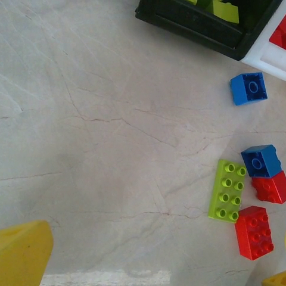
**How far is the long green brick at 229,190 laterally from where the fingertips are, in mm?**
67 right

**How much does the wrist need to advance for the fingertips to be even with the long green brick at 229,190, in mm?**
134

